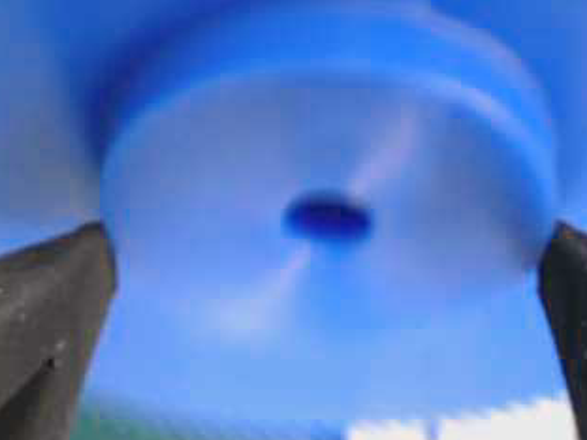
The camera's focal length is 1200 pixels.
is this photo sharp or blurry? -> pretty blurry
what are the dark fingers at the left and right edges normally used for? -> gripping and holding things
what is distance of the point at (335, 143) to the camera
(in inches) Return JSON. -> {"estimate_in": 6.0}
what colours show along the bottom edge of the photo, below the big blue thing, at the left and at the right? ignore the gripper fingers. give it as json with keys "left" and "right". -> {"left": "green", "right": "white"}
